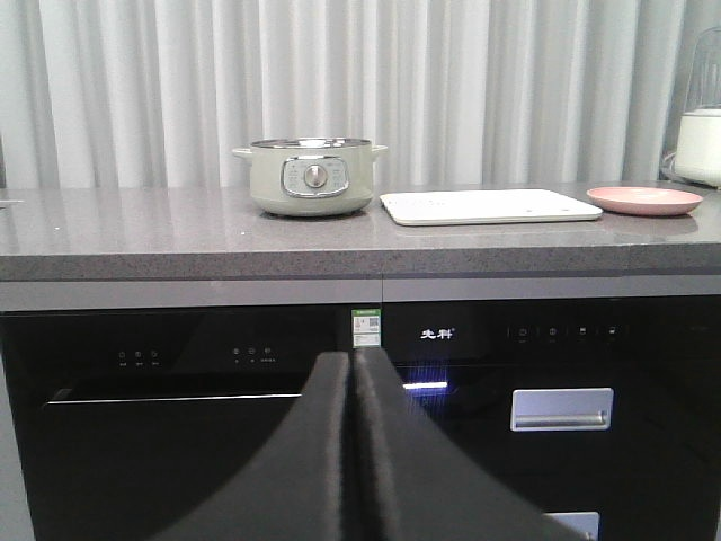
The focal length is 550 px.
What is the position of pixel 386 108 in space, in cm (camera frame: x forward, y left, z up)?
(142.8, -10.0, 35.3)

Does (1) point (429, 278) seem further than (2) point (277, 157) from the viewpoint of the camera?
No

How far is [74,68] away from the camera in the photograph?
4.571ft

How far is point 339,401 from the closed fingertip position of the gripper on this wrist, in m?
0.027

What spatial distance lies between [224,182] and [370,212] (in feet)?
1.689

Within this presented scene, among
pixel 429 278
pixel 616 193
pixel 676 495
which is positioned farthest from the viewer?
pixel 616 193

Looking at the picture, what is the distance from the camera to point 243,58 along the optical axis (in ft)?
4.663

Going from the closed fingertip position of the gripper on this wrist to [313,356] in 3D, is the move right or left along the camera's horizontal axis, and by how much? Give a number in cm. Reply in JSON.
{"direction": "left", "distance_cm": 5.4}

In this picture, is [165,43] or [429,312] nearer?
[429,312]

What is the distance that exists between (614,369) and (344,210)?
0.526 meters

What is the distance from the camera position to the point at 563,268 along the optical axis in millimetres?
846

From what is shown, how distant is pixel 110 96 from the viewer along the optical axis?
1.414 m

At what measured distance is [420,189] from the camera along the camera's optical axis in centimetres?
135.8

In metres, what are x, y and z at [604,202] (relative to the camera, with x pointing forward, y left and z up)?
(1.053, -0.480, 0.084)

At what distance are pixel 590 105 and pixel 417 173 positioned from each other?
1.555 ft

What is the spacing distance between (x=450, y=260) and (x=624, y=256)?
0.260 meters

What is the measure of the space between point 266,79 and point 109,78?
391 mm

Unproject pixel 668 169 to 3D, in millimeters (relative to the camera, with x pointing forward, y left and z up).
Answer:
(1440, -819, 198)

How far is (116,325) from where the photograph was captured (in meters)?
0.857

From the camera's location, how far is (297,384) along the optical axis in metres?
0.900

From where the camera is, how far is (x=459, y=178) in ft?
4.820

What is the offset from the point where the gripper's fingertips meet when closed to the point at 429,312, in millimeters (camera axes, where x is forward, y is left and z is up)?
(753, -128, -73)

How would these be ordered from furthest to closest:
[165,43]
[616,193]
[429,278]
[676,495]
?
[165,43]
[616,193]
[676,495]
[429,278]

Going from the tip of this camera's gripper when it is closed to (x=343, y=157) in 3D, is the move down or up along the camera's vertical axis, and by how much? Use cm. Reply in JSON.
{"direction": "up", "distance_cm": 19.1}

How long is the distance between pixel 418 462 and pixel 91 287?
0.858 meters

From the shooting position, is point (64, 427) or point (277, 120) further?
point (277, 120)

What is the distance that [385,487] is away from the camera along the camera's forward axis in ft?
0.234
